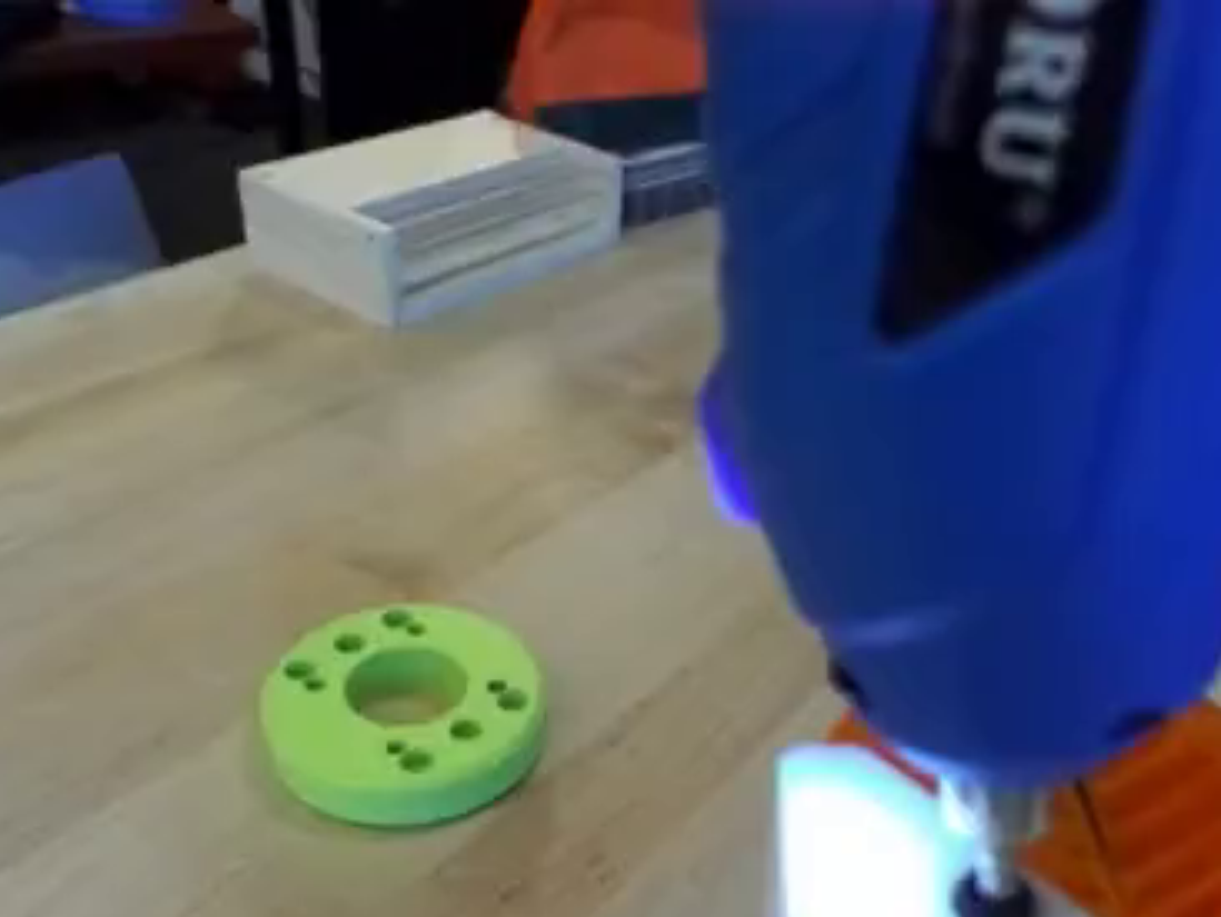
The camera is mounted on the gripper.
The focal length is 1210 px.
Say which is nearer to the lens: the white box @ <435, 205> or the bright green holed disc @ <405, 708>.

The bright green holed disc.

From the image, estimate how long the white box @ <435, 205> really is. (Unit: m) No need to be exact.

~0.21 metres.

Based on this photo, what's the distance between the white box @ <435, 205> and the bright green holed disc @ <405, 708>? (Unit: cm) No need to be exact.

~35 centimetres.

